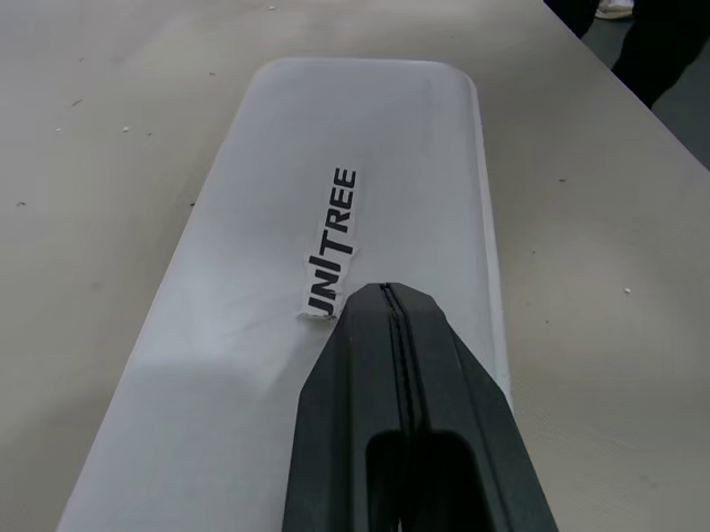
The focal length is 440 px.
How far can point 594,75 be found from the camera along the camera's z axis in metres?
0.195

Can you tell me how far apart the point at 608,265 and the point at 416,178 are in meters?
0.066

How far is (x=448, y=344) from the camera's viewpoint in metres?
0.073

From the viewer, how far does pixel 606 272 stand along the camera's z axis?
0.439 ft

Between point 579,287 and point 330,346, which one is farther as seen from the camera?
point 579,287

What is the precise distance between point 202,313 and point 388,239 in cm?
5.2

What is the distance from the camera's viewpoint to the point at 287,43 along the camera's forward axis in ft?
0.750

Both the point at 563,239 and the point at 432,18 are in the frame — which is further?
the point at 432,18

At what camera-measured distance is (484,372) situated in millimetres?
71

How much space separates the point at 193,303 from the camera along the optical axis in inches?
4.61

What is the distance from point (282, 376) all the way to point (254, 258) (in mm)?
36

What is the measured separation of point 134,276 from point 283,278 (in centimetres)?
4.7

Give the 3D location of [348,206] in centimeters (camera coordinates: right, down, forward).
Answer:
(-0.1, -1.7, 12.4)

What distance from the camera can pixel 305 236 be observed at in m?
0.119

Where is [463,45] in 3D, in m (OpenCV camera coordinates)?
(0.054, -0.107, 0.210)

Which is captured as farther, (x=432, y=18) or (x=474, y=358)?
(x=432, y=18)

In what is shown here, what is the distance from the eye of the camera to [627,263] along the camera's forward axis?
0.136 metres
